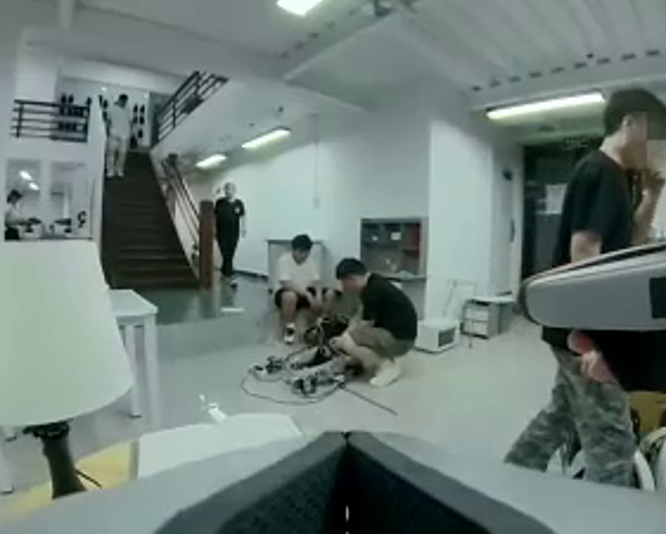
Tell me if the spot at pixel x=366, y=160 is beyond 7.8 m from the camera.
nope
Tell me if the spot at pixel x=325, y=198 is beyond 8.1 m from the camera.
nope
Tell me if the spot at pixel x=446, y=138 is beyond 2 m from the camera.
yep
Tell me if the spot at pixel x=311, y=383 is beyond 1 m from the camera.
yep
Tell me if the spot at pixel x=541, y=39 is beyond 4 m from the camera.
nope
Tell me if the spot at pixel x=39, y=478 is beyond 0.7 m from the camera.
yep
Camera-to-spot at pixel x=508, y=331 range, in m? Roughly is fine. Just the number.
3.9
